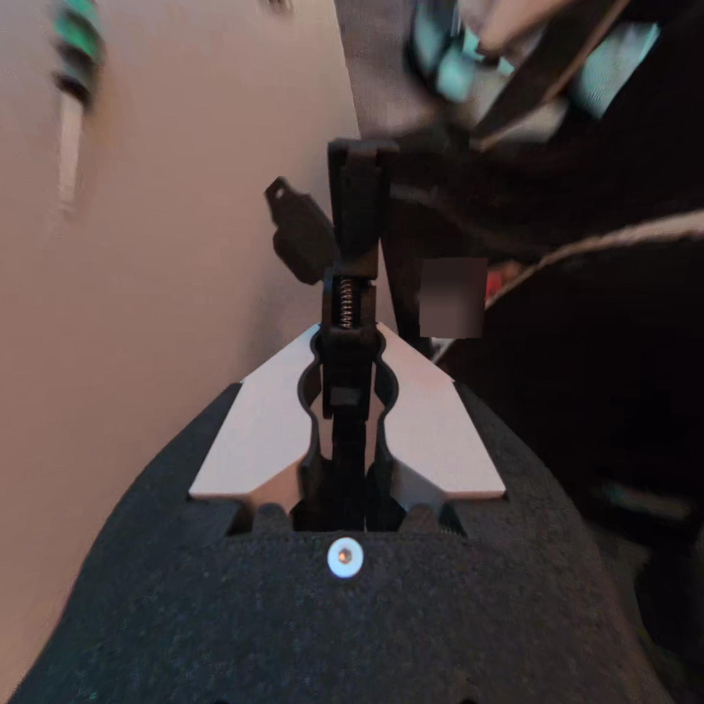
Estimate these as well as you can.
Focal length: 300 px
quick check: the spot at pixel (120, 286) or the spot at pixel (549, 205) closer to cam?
the spot at pixel (120, 286)
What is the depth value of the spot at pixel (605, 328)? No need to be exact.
25 cm
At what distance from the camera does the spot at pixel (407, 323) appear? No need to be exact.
30 cm
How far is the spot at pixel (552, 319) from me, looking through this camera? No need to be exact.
27 cm
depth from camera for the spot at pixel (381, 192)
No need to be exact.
9 cm
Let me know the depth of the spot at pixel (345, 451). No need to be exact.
13 cm
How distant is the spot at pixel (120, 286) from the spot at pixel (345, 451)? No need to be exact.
18 cm
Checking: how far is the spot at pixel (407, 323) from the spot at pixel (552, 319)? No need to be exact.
13 cm
